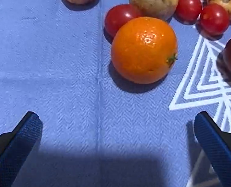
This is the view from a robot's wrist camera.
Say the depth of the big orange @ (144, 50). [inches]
4.2 inches.
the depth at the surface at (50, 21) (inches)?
6.4 inches.
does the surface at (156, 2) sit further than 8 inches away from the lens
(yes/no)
No.
